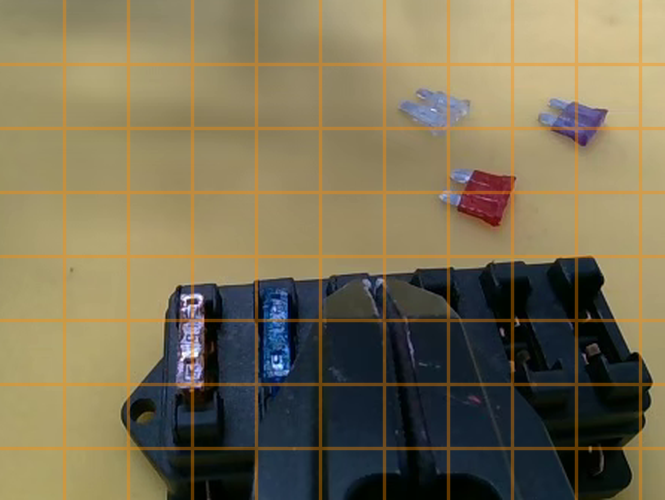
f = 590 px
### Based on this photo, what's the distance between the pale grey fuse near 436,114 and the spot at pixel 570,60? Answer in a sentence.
The spot at pixel 570,60 lies at a distance from the pale grey fuse near 436,114 of about 2.4 inches.

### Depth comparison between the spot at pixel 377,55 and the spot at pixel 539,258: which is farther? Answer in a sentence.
Between the spot at pixel 539,258 and the spot at pixel 377,55, the one that lies farther from the camera is the spot at pixel 377,55.

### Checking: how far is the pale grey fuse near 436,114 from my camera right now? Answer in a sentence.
The distance between the lens and the pale grey fuse near 436,114 is 7.3 inches.

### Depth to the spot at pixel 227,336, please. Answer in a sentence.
Looking through the camera, the spot at pixel 227,336 is about 4.5 inches away.

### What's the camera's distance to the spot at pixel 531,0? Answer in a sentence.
From where the picture was taken, the spot at pixel 531,0 is about 9.0 inches away.

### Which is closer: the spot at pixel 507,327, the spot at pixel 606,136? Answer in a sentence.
Of the spot at pixel 507,327 and the spot at pixel 606,136, the one in front from the camera's view is the spot at pixel 507,327.

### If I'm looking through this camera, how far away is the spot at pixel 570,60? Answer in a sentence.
Measured from the camera, the spot at pixel 570,60 is 8.1 inches away.

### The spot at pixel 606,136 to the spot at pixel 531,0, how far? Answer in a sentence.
The spot at pixel 606,136 and the spot at pixel 531,0 are 3.1 inches apart.

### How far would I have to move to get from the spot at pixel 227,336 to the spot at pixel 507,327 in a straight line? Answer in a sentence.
The 3D distance between the spot at pixel 227,336 and the spot at pixel 507,327 comes to 2.2 inches.

